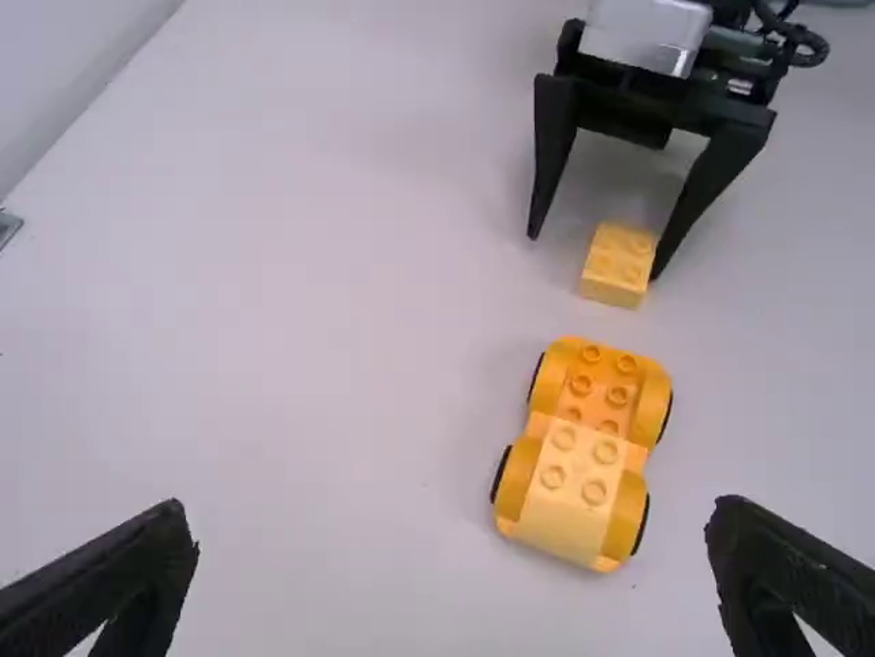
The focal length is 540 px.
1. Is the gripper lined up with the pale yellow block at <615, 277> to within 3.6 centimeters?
Nope.
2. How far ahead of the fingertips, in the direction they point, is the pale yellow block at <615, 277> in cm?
18.0 centimeters.
